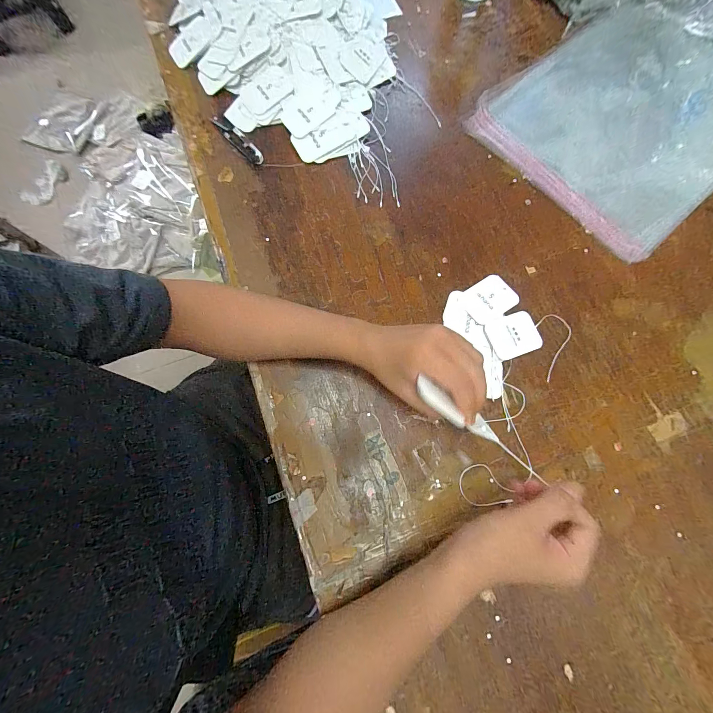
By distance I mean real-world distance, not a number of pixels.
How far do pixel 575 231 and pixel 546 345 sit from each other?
0.172 meters

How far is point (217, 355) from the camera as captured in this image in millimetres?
355

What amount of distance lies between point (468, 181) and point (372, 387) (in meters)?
0.326

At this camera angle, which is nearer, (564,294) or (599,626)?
(599,626)

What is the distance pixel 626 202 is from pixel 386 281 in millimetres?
455

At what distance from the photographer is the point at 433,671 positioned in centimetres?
31.1

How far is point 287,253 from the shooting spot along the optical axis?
0.419 meters

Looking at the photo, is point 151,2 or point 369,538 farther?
point 151,2

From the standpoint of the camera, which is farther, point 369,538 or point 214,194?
point 214,194

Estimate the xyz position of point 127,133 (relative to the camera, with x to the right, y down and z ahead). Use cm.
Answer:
(-84.8, -82.8, 120.0)

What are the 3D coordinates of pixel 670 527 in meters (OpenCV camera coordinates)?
(0.337, 0.184, 0.345)

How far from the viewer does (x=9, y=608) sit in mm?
277

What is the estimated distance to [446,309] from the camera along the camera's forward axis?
398 millimetres

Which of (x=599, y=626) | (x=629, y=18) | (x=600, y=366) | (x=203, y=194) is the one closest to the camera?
(x=599, y=626)

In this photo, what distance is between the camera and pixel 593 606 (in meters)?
0.327

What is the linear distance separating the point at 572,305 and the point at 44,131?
191.1 cm

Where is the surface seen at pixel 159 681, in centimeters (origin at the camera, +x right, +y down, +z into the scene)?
(-17.3, 28.5, 28.2)

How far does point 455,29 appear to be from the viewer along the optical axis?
52.2 centimetres

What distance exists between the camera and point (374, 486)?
0.351m

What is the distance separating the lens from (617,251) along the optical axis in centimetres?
42.5

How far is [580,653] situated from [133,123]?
182.5 centimetres

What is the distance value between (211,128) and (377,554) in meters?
0.585

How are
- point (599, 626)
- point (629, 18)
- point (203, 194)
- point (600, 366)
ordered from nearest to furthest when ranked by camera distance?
point (599, 626) < point (600, 366) < point (203, 194) < point (629, 18)
